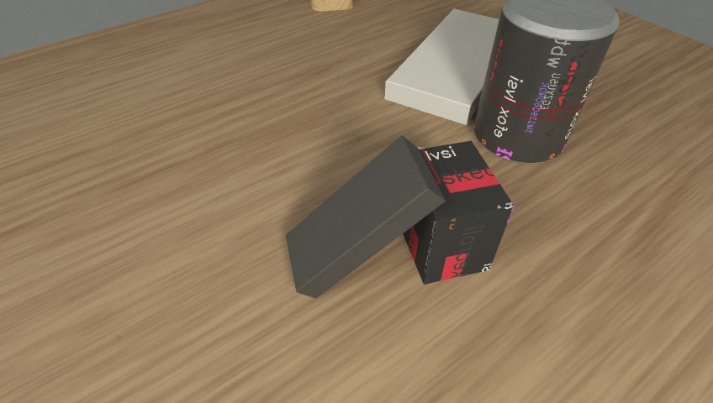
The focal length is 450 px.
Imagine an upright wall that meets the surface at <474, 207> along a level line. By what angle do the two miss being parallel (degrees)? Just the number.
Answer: 90
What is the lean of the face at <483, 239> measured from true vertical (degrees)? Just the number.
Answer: 0
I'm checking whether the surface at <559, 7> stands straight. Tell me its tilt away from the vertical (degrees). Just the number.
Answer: 90
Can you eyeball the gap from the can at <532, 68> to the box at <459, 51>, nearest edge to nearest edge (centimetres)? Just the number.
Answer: 0.6
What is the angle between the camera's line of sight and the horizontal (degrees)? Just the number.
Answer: 47
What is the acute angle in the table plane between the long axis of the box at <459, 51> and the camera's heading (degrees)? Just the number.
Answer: 29
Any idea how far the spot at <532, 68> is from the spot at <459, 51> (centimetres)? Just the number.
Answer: 15.0
